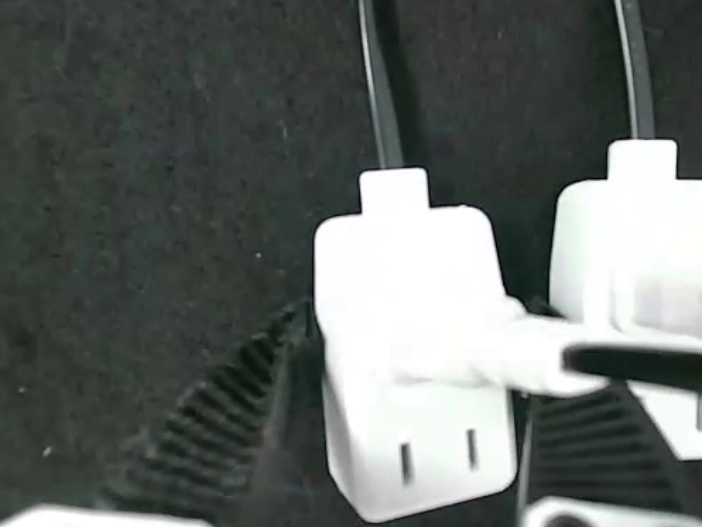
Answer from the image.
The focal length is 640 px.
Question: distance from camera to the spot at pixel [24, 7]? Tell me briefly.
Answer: Roughly 108mm from the viewpoint.

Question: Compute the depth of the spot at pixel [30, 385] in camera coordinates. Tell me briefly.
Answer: Maybe 118mm.

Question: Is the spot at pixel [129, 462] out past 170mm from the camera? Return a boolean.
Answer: False

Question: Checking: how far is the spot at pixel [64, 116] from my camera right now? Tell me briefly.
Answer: Maybe 111mm.

